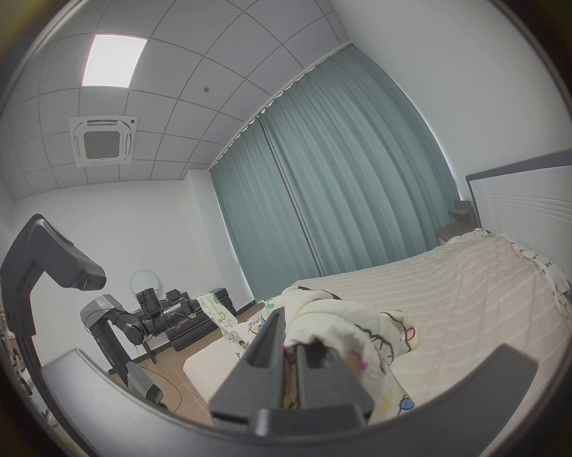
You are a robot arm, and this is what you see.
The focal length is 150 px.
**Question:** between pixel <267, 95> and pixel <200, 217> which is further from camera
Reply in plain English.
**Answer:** My answer is pixel <200, 217>.

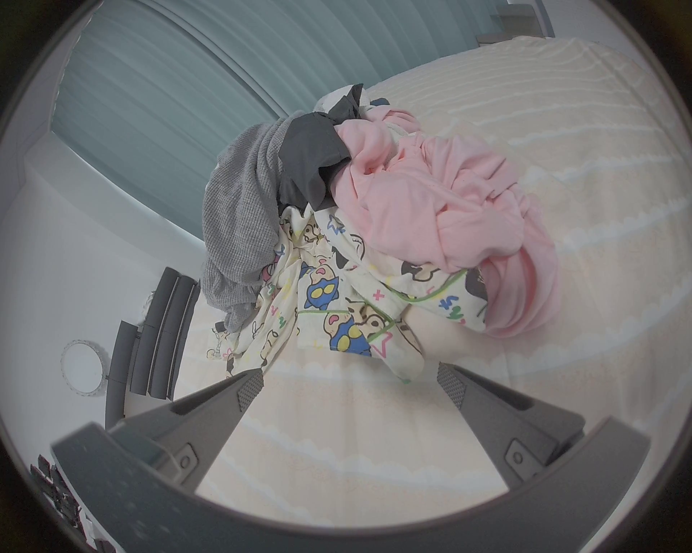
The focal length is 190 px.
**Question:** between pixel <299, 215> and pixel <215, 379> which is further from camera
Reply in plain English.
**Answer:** My answer is pixel <215, 379>.

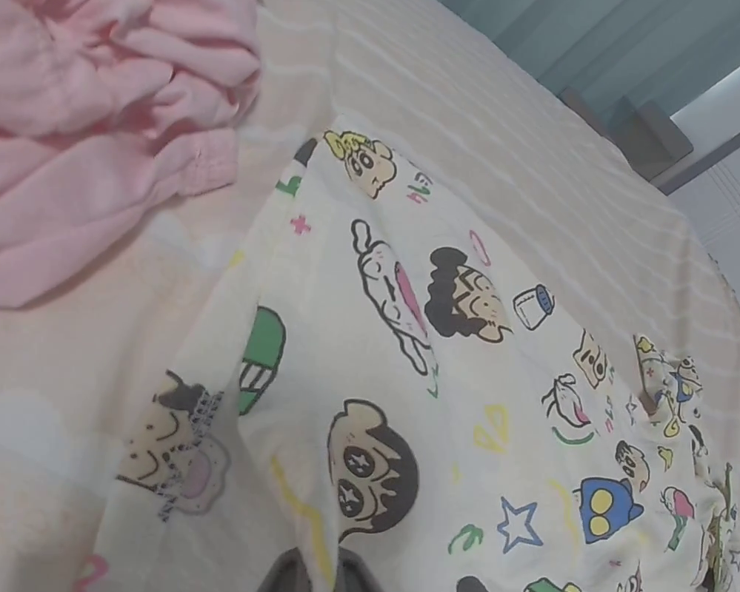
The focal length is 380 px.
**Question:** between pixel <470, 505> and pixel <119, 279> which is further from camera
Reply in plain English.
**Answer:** My answer is pixel <470, 505>.

